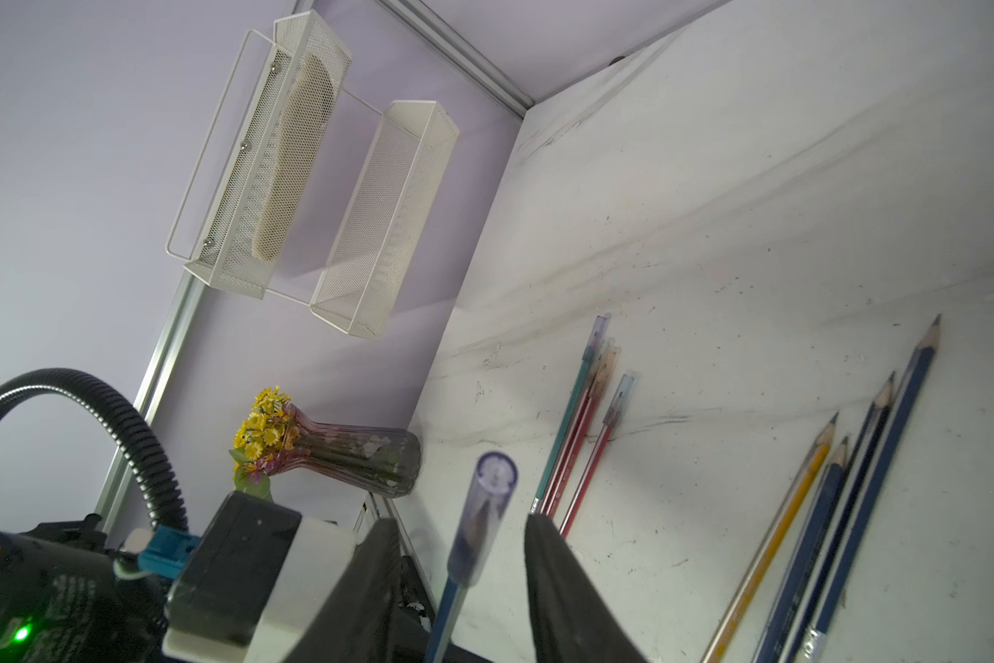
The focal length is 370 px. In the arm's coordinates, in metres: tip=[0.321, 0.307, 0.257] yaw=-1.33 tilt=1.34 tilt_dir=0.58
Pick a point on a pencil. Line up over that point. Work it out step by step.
Pencil: at (815, 457)
Where the gripper would land: (818, 604)
Offset right in the image ≈ 0.032 m
Offset up in the image ≈ 0.064 m
Image right, in the arm's axes = (cos(yaw), sin(yaw)) = (cos(-1.33), sin(-1.33)) = (0.238, -0.971)
Image up, in the arm's axes = (-sin(yaw), cos(yaw)) = (0.971, 0.238)
Move = offset right × image right + offset up × image up = 0.032 × (0.238, -0.971) + 0.064 × (0.971, 0.238) = (0.070, -0.016) m
Target = tip + move = (0.321, 0.307) + (0.070, -0.016) = (0.391, 0.291) m
Length of the move = √(0.070² + (-0.016)²) = 0.072 m
Lined up before the move (within 0.02 m)? 0.072 ≥ 0.02, so no
